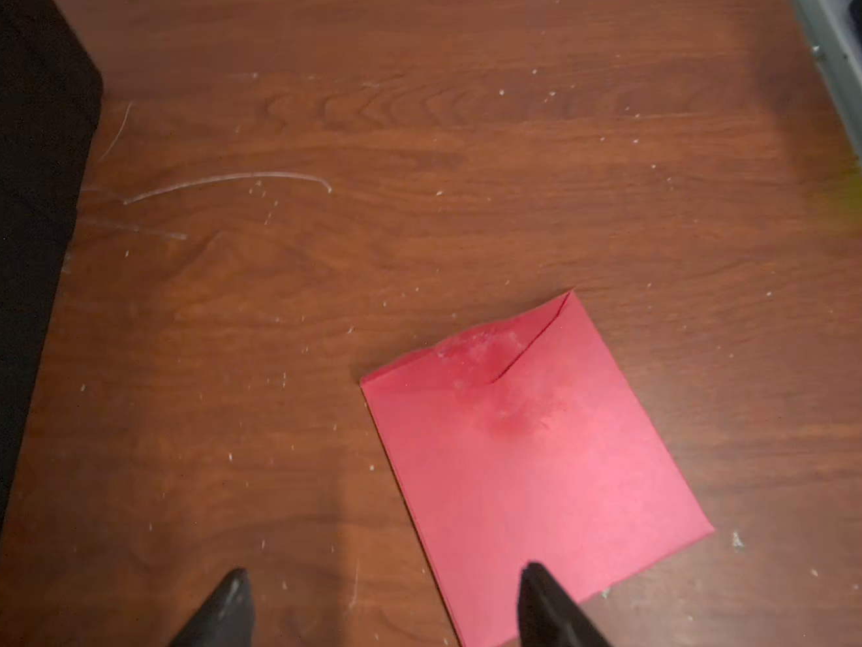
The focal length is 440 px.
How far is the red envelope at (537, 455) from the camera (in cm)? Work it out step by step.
Physical size ≈ 11.2 cm
Edges: (413, 520), (639, 403)
Size in the image = sqrt((639 - 413)^2 + (520 - 403)^2) = 254 px
Depth = focal length * physical size / size in the image = 440 * 11.2 / 254 = 19.4 cm
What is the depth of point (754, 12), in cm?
27.0
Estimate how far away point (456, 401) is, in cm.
20.1
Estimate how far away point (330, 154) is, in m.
0.244
